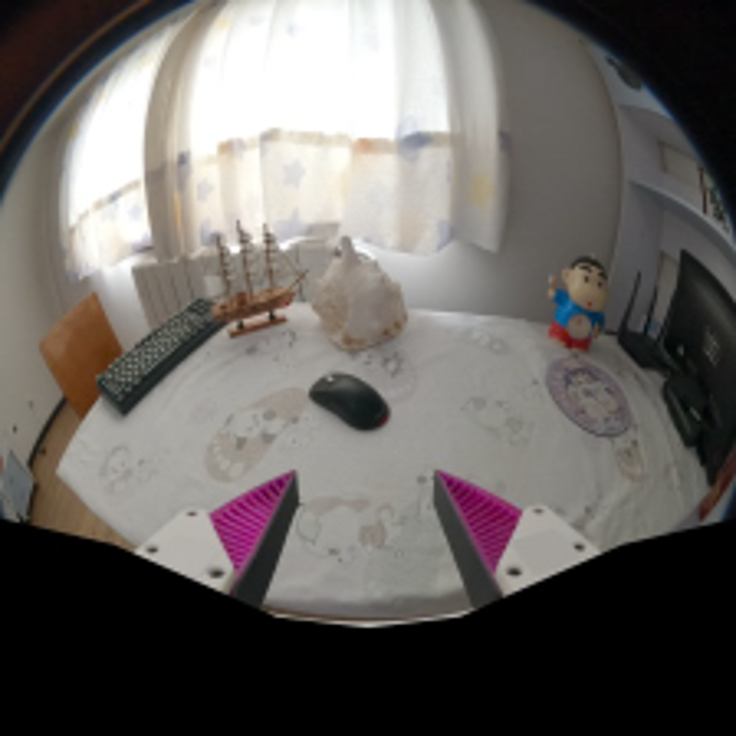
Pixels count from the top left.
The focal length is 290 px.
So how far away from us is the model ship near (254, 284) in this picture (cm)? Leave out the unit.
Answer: 54.3
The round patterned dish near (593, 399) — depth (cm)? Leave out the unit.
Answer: 42.9
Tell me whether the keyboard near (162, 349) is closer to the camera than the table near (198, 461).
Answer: no
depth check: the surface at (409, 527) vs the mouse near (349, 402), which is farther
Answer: mouse near (349, 402)
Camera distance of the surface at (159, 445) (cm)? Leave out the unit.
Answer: 33.5
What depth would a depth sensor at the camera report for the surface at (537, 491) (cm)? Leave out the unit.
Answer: 30.5
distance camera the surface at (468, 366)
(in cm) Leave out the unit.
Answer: 50.6
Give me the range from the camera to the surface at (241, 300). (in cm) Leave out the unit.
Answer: 53.2
